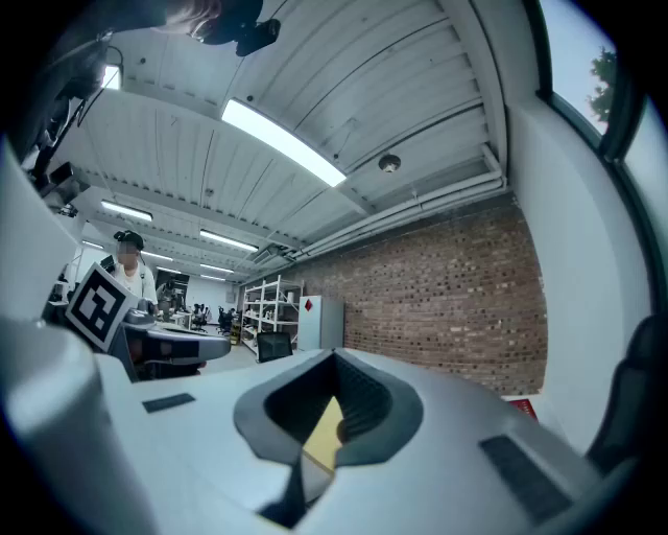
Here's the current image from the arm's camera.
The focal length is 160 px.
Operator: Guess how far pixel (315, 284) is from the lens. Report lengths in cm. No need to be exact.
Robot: I'd say 322 cm.
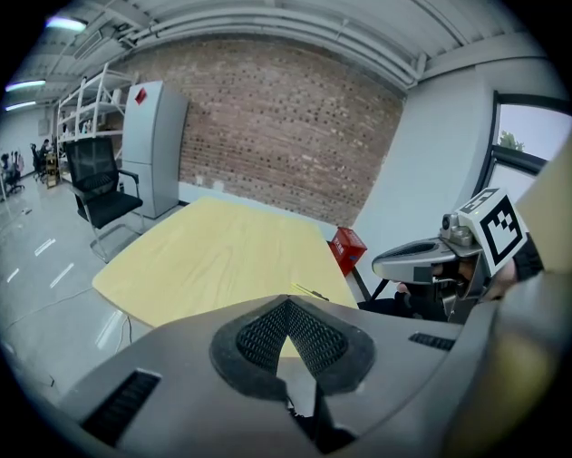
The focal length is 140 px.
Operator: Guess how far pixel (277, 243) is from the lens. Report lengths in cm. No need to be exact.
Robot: I'd say 45 cm.
